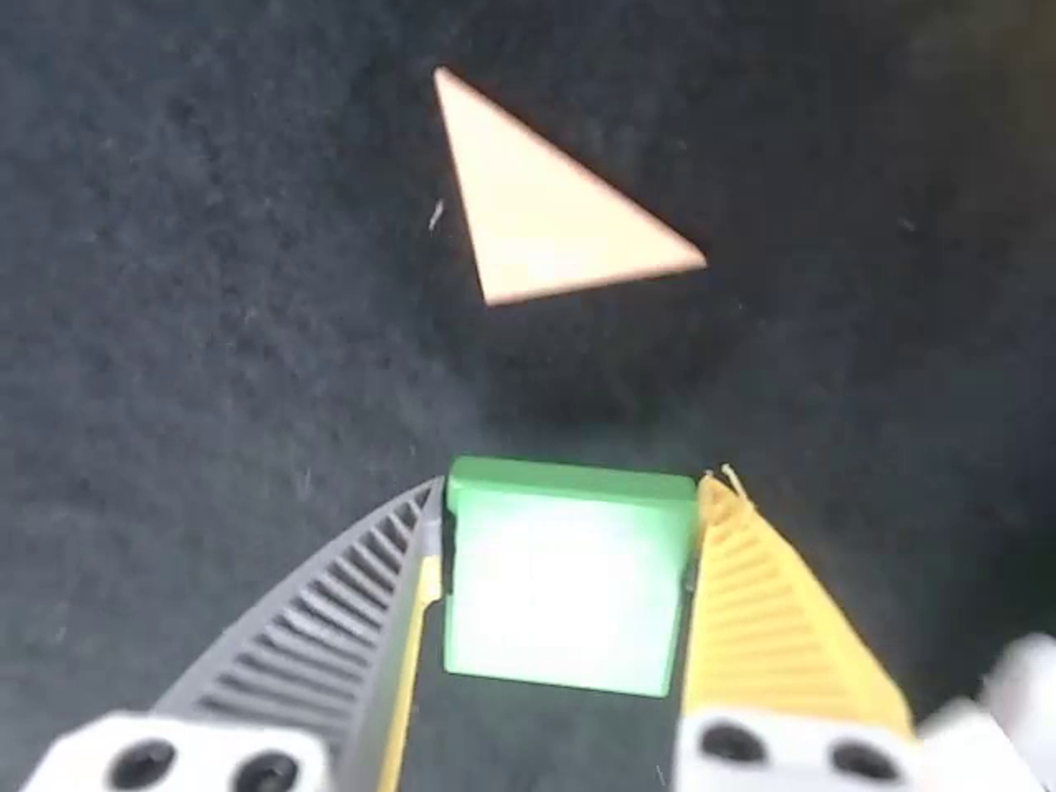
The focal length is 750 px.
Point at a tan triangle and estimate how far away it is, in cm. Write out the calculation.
Location: (545, 207)
Edge pixels: (483, 291), (575, 162)
Span in the image = √((575 - 483)² + (291 - 162)²) = 158 px
Actual span ≈ 2.8 cm
Depth = focal length · actual span / span in the image = 750 · 2.8 / 158 = 13.3 cm
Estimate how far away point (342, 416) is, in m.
0.15
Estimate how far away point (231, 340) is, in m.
0.14
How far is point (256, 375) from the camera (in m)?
0.14
